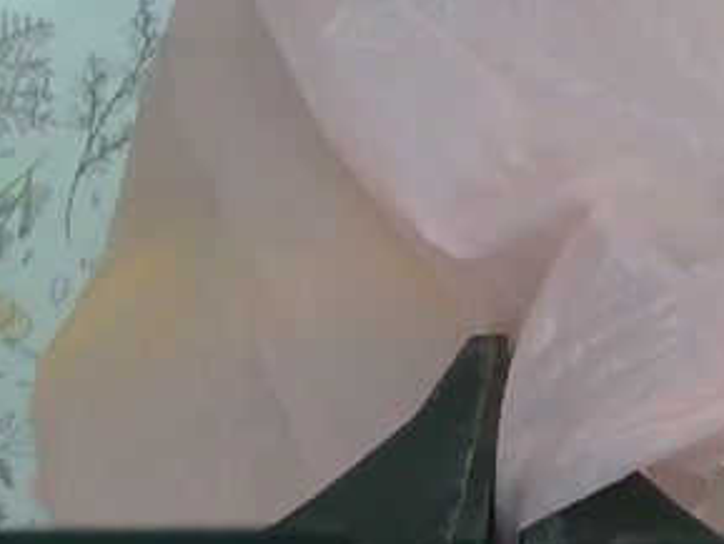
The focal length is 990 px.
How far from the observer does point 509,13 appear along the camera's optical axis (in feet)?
0.546

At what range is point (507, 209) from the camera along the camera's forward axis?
14.8cm

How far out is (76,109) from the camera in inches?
14.05

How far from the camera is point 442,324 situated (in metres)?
0.162

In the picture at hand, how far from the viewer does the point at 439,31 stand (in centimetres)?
16.6

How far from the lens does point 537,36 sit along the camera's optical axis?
16.4 cm

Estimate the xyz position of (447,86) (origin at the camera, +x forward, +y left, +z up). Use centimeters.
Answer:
(16.2, -1.4, 3.1)

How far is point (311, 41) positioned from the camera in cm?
17.0

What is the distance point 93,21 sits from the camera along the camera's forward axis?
0.356 meters

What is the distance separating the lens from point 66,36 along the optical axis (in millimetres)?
356

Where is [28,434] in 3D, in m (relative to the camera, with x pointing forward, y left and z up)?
(0.359, 0.113, -0.056)

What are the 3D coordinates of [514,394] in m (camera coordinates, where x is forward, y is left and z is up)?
(0.116, -0.018, -0.015)
